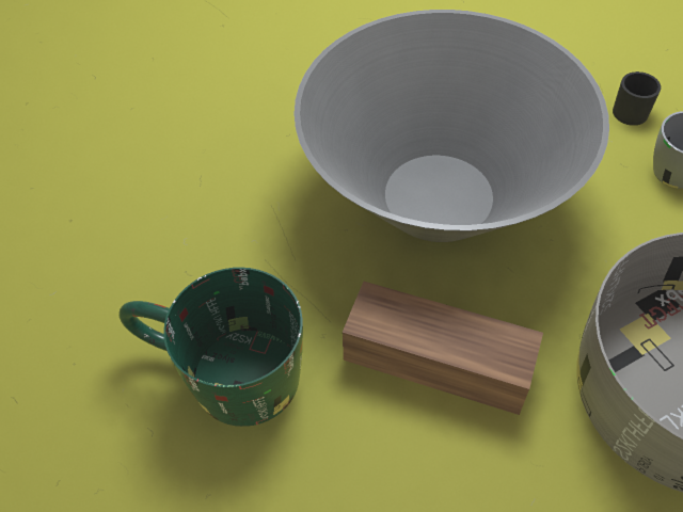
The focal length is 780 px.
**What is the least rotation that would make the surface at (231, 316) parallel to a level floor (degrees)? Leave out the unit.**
84

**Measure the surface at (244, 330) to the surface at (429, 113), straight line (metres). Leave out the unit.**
0.226

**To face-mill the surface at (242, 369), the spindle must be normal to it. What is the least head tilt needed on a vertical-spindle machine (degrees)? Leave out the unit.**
0

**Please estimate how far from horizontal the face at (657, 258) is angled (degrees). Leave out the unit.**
89

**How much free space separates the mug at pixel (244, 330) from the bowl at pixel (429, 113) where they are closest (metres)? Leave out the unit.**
0.065

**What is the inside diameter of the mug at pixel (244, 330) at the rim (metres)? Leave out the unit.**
0.079

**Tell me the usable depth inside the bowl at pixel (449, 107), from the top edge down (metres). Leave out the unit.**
0.092

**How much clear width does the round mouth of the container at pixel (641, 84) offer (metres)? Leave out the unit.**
0.027

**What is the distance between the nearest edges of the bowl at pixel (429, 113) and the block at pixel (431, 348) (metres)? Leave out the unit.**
0.041

